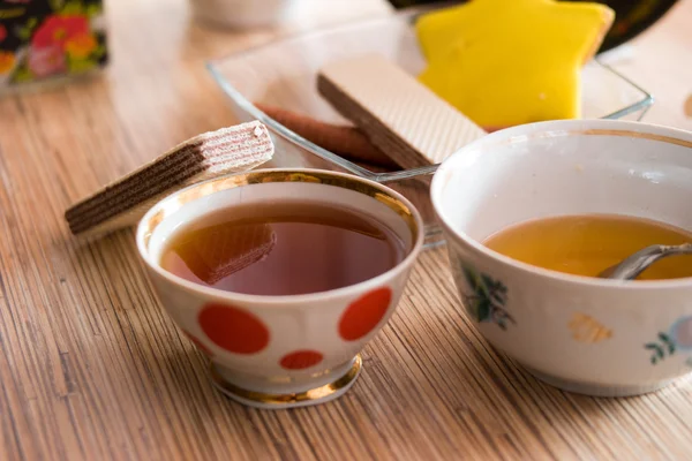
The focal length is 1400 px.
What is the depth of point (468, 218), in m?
0.49
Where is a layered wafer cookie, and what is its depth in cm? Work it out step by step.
Position in the image: (171, 176)
Edge pixels: (69, 225), (268, 133)
Size in the image = √((268 - 69)² + (225 - 133)²) = 219 px
True size ≈ 7.6 cm
Depth = focal length · true size / size in the image = 1400 · 7.6 / 219 = 48.6 cm
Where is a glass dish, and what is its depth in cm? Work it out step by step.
Position in the image: (398, 45)
Edge pixels: (218, 83), (647, 107)
Size in the image = √((647 - 218)² + (107 - 83)²) = 430 px
True size ≈ 20.4 cm
Depth = focal length · true size / size in the image = 1400 · 20.4 / 430 = 66.4 cm
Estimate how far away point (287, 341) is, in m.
0.43
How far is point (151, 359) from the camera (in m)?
0.48
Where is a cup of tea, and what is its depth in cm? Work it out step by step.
Position in the image: (280, 276)
Edge pixels: (153, 280), (410, 269)
Size in the image = √((410 - 153)² + (280 - 269)²) = 257 px
True size ≈ 8.3 cm
Depth = focal length · true size / size in the image = 1400 · 8.3 / 257 = 45.2 cm
